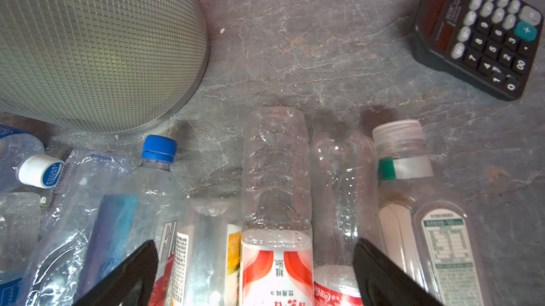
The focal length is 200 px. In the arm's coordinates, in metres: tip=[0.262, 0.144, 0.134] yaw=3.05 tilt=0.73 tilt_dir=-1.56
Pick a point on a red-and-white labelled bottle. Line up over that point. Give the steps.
Red-and-white labelled bottle: at (275, 272)
Going straight down, the gripper lands at: (261, 229)
Offset right in the picture ≈ 0.010 m
Offset up in the picture ≈ -0.026 m
Picture right, in the arm's axes = (cos(yaw), sin(yaw)) = (cos(3.05), sin(3.05)) = (-0.996, 0.091)
Picture up, in the arm's axes = (-sin(yaw), cos(yaw)) = (-0.091, -0.996)
Move = offset right × picture right + offset up × picture up = 0.010 × (-0.996, 0.091) + (-0.026) × (-0.091, -0.996) = (-0.008, 0.027) m
Target = tip + move = (0.262, 0.144) + (-0.008, 0.027) = (0.254, 0.171) m
Distance to move = √((-0.008)² + 0.027²) = 0.028 m
Lined up to begin with (within 0.02 m)? 0.028 ≥ 0.02, so no
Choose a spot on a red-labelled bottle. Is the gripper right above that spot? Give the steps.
Red-labelled bottle: at (339, 301)
Going straight down, the gripper lands at: (261, 229)
Offset right in the picture ≈ 0.058 m
Offset up in the picture ≈ -0.045 m
Picture right, in the arm's axes = (cos(yaw), sin(yaw)) = (cos(3.05), sin(3.05)) = (-0.996, 0.091)
Picture up, in the arm's axes = (-sin(yaw), cos(yaw)) = (-0.091, -0.996)
Move = offset right × picture right + offset up × picture up = 0.058 × (-0.996, 0.091) + (-0.045) × (-0.091, -0.996) = (-0.054, 0.050) m
Target = tip + move = (0.262, 0.144) + (-0.054, 0.050) = (0.208, 0.194) m
Distance to move = √((-0.054)² + 0.050²) = 0.074 m
Lined up (within 0.02 m)? 0.074 ≥ 0.02, so no
